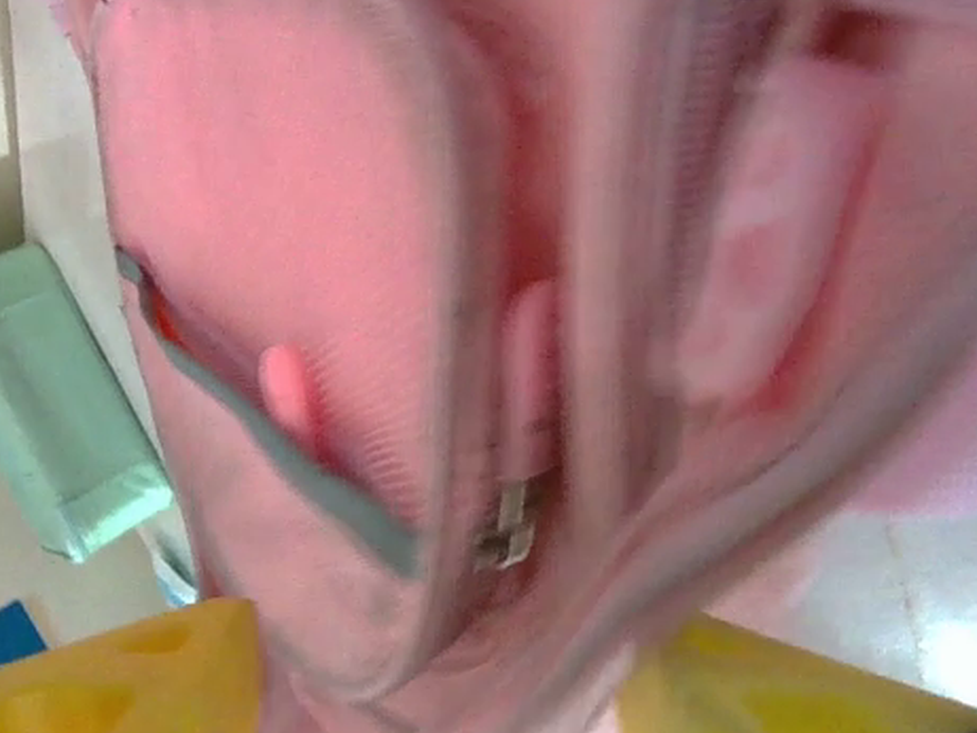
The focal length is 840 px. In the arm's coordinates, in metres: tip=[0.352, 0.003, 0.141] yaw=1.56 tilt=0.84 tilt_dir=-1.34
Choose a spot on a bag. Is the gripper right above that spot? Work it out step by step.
Bag: at (670, 181)
Where the gripper would land: (914, 247)
Gap right in the picture ≈ -0.010 m
Gap up in the picture ≈ 0.037 m
Picture right, in the arm's axes = (cos(yaw), sin(yaw)) = (cos(1.56), sin(1.56)) = (0.011, 1.000)
Picture up, in the arm's axes = (-sin(yaw), cos(yaw)) = (-1.000, 0.011)
Move = gap right × picture right + gap up × picture up = -0.010 × (0.011, 1.000) + 0.037 × (-1.000, 0.011) = (-0.037, -0.010) m
Goal = tip + move = (0.352, 0.003) + (-0.037, -0.010) = (0.315, -0.007) m
Length of the move = √((-0.037)² + (-0.010)²) = 0.038 m
Lined up (within 0.02 m)? 0.038 ≥ 0.02, so no
